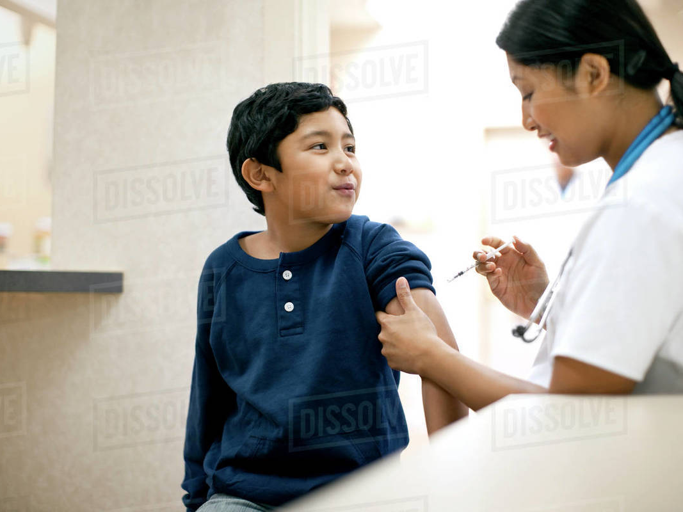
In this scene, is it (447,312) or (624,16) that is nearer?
(624,16)

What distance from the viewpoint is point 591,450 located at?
28.3 inches

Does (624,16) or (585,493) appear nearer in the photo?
(585,493)

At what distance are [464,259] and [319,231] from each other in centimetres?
307

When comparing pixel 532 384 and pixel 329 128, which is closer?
pixel 532 384

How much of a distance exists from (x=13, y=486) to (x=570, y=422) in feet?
5.97

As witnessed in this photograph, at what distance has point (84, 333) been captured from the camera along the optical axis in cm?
190

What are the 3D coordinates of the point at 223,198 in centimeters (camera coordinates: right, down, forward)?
(-33, -16, 179)

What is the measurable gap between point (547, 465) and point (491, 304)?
11.9 ft

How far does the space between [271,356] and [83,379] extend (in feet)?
3.19

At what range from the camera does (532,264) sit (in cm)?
126

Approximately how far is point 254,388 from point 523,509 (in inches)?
23.1

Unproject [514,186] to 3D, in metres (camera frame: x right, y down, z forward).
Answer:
(1.18, -0.48, 4.39)

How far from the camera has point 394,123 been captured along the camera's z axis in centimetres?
427

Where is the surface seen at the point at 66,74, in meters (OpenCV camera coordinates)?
(-0.82, -0.54, 1.94)

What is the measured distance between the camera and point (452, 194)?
425cm

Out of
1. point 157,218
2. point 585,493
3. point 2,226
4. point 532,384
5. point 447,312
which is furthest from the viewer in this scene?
point 447,312

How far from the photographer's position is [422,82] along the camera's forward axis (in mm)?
3816

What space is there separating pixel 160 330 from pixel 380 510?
123cm

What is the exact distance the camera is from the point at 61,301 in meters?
1.91

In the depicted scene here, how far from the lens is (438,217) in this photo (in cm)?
428

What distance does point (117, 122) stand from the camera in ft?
6.22

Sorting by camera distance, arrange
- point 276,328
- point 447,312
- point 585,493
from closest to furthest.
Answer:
point 585,493, point 276,328, point 447,312
